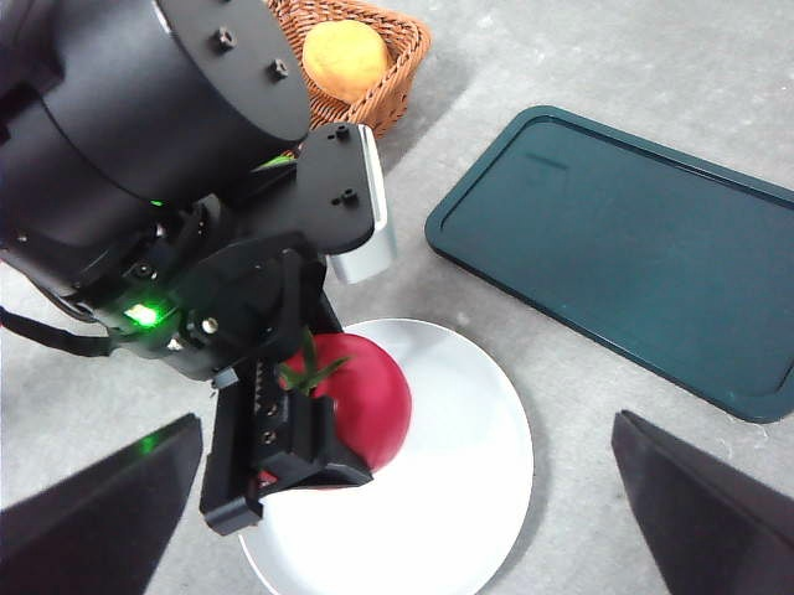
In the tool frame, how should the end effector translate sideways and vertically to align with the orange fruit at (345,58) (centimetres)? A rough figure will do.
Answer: left: 5; up: 9
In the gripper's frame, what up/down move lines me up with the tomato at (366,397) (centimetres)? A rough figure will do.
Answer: down: 5
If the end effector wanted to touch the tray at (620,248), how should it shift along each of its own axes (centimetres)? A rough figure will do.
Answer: right: 15; down: 4; forward: 27
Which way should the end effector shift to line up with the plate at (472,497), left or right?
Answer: right
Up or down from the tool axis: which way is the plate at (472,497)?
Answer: down
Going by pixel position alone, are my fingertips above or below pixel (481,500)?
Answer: above
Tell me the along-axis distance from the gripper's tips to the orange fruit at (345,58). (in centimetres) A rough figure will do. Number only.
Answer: 40
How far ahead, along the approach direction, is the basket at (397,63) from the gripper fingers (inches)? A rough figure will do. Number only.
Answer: 15
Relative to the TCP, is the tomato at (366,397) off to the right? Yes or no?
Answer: no
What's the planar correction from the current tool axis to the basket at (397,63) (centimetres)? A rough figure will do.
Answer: left: 1; up: 8
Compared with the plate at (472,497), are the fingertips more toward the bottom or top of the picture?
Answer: top
